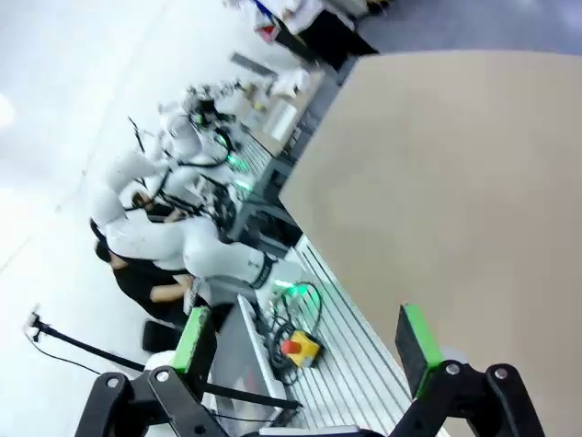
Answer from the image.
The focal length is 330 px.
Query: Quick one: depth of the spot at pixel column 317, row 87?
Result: 192.7 centimetres
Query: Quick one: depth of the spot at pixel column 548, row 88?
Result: 40.5 centimetres
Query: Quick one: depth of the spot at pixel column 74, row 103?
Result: 312.9 centimetres
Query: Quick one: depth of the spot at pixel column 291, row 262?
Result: 113.4 centimetres
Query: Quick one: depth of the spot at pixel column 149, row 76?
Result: 326.8 centimetres
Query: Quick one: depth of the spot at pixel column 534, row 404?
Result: 26.7 centimetres
